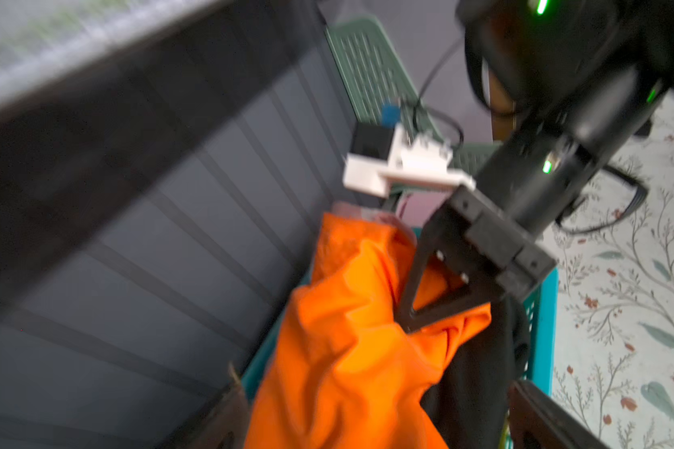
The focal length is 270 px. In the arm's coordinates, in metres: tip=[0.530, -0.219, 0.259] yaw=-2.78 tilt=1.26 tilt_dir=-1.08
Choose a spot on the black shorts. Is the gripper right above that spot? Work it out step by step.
Black shorts: pixel (474, 376)
Going straight down, the gripper lands at: (424, 432)
Gap right in the picture: about 0.028 m
Gap up in the picture: about 0.032 m
Picture right, in the arm's axes = (cos(yaw), sin(yaw)) = (cos(-2.78), sin(-2.78)) = (-0.935, -0.354)
Picture up, in the arm's axes = (-sin(yaw), cos(yaw)) = (0.354, -0.935)
Move = gap right * picture right + gap up * picture up = 0.028 * (-0.935, -0.354) + 0.032 * (0.354, -0.935) = (-0.015, -0.040) m
New position = tip + move = (0.530, -0.219) + (-0.015, -0.040) = (0.515, -0.259) m
Distance to move = sqrt((-0.015)^2 + (-0.040)^2) = 0.043 m
Lined up (within 0.02 m)? 0.043 >= 0.02, so no
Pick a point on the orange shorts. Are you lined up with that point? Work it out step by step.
Orange shorts: pixel (357, 355)
Going straight down, the gripper lands at: (424, 432)
Gap right in the picture: about -0.032 m
Gap up in the picture: about 0.035 m
Picture right, in the arm's axes = (cos(yaw), sin(yaw)) = (cos(-2.78), sin(-2.78)) = (-0.935, -0.354)
Picture up, in the arm's axes = (-sin(yaw), cos(yaw)) = (0.354, -0.935)
Move = gap right * picture right + gap up * picture up = -0.032 * (-0.935, -0.354) + 0.035 * (0.354, -0.935) = (0.042, -0.021) m
New position = tip + move = (0.530, -0.219) + (0.042, -0.021) = (0.572, -0.240) m
Distance to move = sqrt(0.042^2 + (-0.021)^2) = 0.047 m
Lined up (within 0.02 m)? 0.047 >= 0.02, so no
